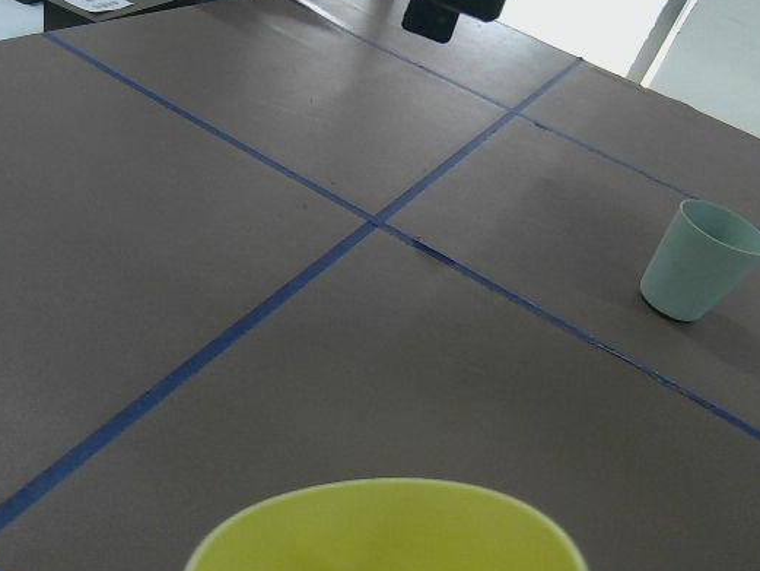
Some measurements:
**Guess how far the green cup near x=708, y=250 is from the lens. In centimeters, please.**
53.8

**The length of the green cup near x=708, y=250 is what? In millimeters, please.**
102

